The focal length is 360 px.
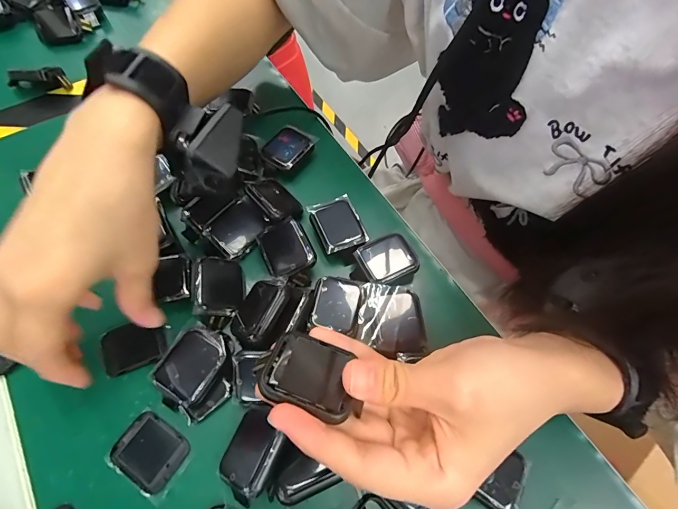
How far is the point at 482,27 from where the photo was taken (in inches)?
8.23

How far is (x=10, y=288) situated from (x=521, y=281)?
1.075ft

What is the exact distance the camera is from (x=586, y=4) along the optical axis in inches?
6.68

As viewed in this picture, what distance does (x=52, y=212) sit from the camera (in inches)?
6.69

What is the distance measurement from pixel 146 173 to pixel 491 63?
0.670 ft

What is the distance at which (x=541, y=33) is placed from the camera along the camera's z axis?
0.19 metres

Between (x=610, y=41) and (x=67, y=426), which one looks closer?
(x=610, y=41)

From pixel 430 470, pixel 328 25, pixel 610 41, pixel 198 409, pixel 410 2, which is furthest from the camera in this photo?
pixel 328 25

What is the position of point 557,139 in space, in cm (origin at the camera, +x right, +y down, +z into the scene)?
(12.8, -6.7, 21.2)

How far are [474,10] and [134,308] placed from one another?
0.873 ft

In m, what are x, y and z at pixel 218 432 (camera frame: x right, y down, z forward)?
(-0.075, 0.111, 0.227)

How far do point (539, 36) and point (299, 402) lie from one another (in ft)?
0.70

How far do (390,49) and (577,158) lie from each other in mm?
187

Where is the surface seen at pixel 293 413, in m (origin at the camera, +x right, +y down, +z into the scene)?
(-0.019, 0.065, 0.150)

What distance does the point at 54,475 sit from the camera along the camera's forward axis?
216mm

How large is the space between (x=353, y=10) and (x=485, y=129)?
0.13 m

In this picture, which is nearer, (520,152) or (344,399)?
(344,399)

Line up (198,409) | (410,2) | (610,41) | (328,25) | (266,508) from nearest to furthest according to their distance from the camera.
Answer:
(610,41), (266,508), (198,409), (410,2), (328,25)

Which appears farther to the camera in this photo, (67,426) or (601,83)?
(67,426)

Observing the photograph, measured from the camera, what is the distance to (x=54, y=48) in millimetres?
393

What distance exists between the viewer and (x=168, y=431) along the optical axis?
0.23 metres

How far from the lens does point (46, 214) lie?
16.9 cm

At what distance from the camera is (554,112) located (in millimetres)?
203
